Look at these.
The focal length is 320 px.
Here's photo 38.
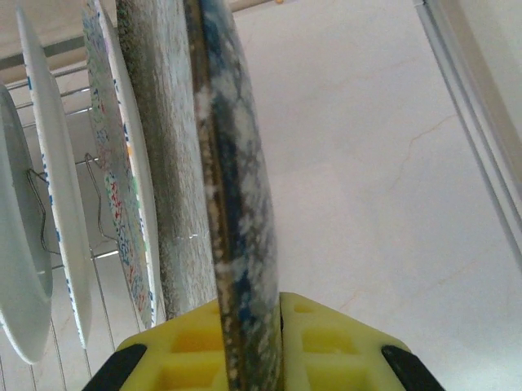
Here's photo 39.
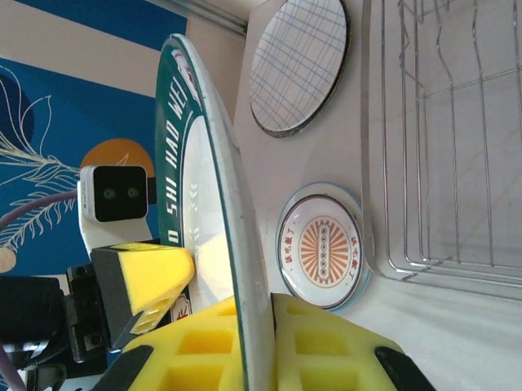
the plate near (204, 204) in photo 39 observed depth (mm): 159
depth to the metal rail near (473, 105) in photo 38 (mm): 391
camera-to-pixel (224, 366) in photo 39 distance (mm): 58
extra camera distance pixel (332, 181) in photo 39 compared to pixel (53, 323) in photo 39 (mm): 284
